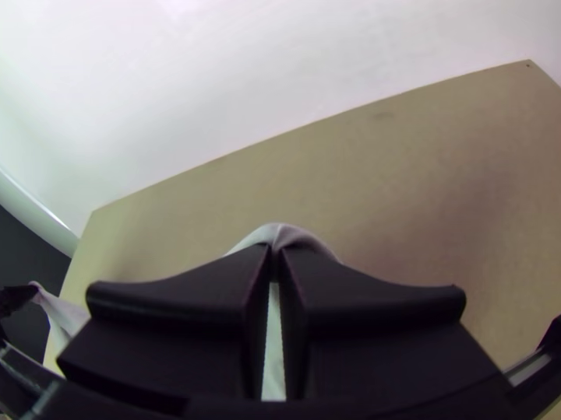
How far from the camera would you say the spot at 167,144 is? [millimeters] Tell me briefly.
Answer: Maybe 510 mm.
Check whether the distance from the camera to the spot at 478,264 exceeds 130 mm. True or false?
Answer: True
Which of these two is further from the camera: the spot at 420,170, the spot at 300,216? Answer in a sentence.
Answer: I'd go with the spot at 300,216.
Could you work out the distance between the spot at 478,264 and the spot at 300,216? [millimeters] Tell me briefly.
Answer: roughly 215 mm
